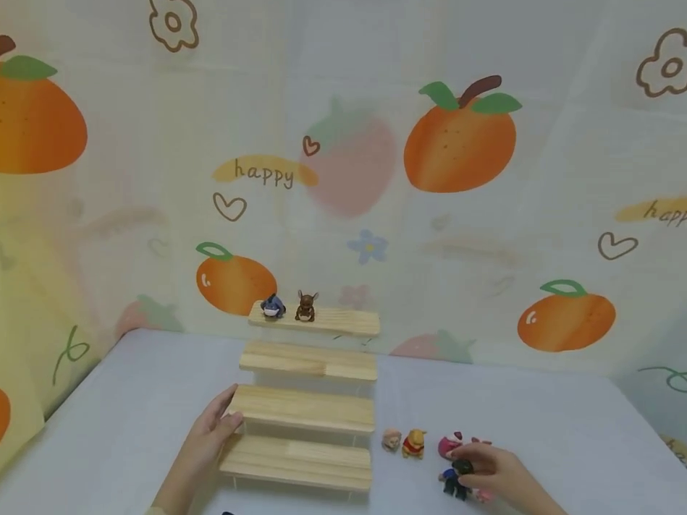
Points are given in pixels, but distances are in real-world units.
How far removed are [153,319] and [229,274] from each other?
0.24m

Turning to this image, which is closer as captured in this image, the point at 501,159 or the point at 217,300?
the point at 501,159

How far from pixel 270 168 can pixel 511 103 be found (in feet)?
1.10

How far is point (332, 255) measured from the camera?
0.60 meters

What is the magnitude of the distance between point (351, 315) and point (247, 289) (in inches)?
8.79

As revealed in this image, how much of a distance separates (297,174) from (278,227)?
0.11 metres

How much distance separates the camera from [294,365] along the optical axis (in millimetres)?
505

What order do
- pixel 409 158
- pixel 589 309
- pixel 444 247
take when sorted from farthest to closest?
1. pixel 589 309
2. pixel 444 247
3. pixel 409 158

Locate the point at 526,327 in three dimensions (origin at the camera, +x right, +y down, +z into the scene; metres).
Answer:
(0.341, 0.146, 0.683)

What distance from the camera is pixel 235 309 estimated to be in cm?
68.2

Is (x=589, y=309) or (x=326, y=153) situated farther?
(x=589, y=309)

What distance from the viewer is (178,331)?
740mm

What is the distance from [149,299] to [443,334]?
0.61 meters

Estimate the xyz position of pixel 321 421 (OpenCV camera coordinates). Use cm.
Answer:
(-3.1, 24.9, 47.8)

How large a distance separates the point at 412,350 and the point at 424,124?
1.637 ft

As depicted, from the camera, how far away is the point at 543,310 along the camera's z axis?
0.66m

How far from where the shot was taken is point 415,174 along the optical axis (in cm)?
51.0

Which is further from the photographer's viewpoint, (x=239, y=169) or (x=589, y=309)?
(x=589, y=309)

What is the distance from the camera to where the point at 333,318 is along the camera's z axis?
1.773ft

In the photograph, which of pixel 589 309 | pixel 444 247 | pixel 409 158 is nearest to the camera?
pixel 409 158

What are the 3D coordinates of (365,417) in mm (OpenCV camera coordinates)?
(30, 249, 493)

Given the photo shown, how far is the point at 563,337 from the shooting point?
2.245 feet

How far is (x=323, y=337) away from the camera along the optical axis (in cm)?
71.3
